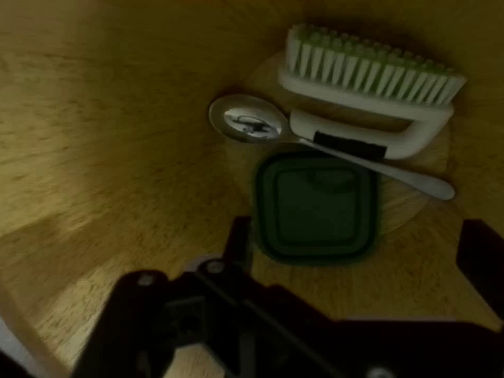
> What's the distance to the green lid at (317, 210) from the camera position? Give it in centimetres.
about 27.8 centimetres
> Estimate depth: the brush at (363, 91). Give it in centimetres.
about 22.3 centimetres
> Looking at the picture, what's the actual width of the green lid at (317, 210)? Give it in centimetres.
about 9.0 centimetres
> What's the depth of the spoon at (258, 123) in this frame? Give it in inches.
about 10.1 inches
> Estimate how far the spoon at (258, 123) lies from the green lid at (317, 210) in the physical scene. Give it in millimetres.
about 75 millimetres
